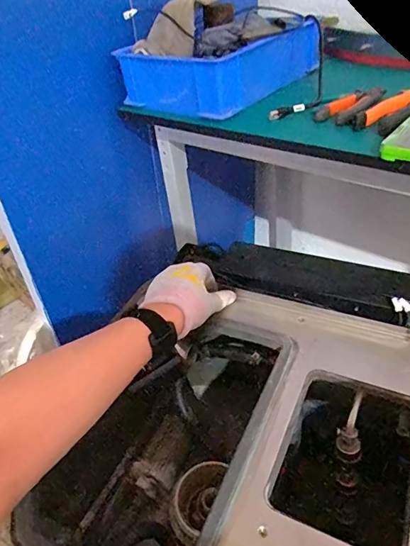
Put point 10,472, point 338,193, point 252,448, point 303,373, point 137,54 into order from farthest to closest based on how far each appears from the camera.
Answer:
point 338,193 > point 137,54 > point 303,373 > point 252,448 > point 10,472

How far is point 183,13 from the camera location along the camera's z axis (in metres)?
0.71

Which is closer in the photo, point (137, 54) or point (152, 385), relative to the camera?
point (152, 385)

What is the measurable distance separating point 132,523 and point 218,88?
63.3 cm

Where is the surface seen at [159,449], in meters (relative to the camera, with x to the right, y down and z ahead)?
(-0.063, 0.245, 0.587)

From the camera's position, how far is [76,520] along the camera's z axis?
0.53 metres

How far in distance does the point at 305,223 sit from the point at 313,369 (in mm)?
1047

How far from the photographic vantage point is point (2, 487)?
29.3 cm

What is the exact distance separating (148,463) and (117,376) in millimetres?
241

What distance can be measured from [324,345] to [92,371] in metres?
0.27

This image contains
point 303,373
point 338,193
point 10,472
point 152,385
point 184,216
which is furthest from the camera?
point 338,193

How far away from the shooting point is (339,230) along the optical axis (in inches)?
57.47

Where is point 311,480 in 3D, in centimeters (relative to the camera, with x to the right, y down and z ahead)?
(12.2, 23.8, 48.5)

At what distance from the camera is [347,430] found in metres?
0.44

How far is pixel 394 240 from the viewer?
1426 millimetres

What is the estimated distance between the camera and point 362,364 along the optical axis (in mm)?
467

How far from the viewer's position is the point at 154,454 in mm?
583

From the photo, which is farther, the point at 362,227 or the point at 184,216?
the point at 362,227

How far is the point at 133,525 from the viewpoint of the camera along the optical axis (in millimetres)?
540

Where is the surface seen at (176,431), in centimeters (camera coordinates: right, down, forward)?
(-4.0, 22.4, 59.7)

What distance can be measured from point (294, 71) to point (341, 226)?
755 millimetres

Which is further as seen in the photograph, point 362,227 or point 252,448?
point 362,227

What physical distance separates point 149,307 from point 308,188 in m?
1.05
